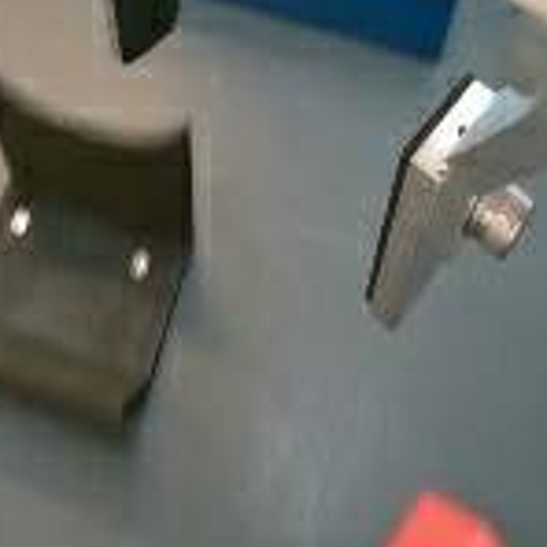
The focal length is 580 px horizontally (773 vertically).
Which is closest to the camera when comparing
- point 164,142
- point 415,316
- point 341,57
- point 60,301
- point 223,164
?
point 164,142

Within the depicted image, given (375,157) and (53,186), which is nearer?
(53,186)

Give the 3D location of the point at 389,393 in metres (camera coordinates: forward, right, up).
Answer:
(0.317, 0.062, -0.048)

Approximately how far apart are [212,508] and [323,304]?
0.107m

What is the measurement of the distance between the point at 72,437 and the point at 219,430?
7.6 cm

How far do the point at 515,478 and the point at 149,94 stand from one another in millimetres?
285

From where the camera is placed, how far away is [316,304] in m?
0.336

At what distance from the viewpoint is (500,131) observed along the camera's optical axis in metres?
0.100

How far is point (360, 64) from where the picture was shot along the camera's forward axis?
1.382 feet

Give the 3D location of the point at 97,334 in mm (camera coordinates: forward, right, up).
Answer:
(308, -96, -25)

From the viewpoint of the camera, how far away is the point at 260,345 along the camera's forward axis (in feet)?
1.057

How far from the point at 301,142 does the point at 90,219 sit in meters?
0.143

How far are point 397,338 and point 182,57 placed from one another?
0.700 feet

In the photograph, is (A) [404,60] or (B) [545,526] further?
(A) [404,60]

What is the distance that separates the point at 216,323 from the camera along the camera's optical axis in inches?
12.80

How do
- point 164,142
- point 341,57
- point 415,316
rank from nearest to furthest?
point 164,142 → point 415,316 → point 341,57

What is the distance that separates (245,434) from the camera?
300 mm

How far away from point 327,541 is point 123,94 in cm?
25.5

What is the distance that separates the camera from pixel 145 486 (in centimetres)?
28.5

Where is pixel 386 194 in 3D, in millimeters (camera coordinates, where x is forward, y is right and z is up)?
(374, 71, 38)

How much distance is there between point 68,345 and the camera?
30.4cm

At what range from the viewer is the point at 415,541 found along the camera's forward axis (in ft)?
0.824

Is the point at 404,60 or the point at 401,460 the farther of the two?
the point at 404,60
